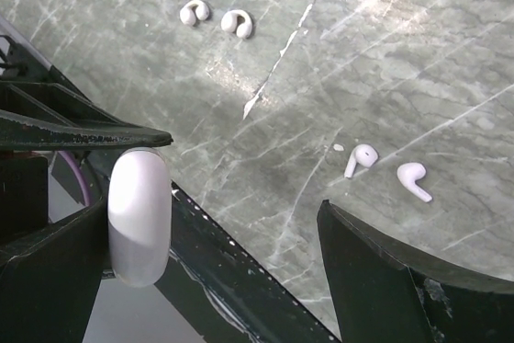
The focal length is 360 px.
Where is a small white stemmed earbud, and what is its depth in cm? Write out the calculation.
Pixel: (410, 172)
Edges: (409, 162), (416, 196)
Size in the image = √((416 − 409)² + (196 − 162)²) = 35 px
True size ≈ 2.5 cm
Distance from the camera = focal length × true size / size in the image = 360 × 2.5 / 35 = 25.7 cm
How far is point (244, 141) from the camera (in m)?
0.334
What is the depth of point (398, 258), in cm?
8.6
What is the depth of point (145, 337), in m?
0.437
